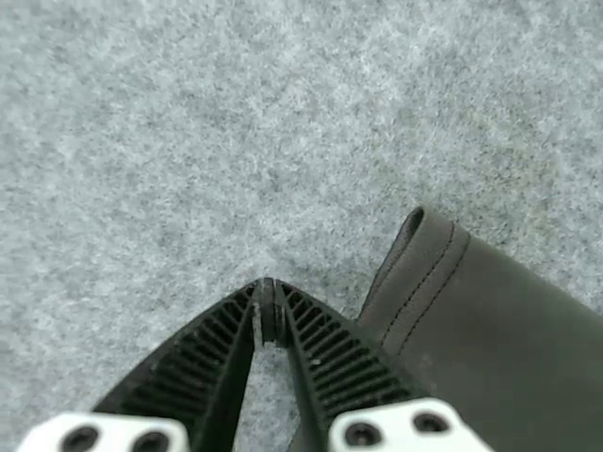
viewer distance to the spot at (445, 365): 5.3in.
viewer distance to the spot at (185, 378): 3.4in.
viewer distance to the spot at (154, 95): 5.3in.
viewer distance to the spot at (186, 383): 3.3in.
